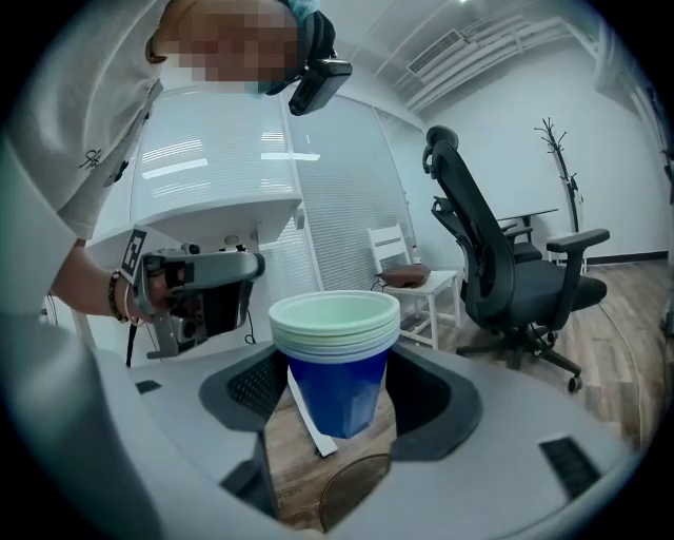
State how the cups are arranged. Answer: Stacked inside one another
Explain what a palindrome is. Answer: A palindrome is a word or phrase that reads the same forwards and backwards, such as "level".
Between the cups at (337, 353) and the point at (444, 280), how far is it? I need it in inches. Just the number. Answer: 41.7
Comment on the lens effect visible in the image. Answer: Strong fisheye distortion with dark corners
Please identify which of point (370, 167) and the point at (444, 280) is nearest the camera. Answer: point at (444, 280)
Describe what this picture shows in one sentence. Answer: A fisheye view of an office shows a gripper around a stack of plastic cups, with a person holding another handheld device on the left and a black office chair on the right.
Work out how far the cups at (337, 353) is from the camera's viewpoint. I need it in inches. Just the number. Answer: 2.3
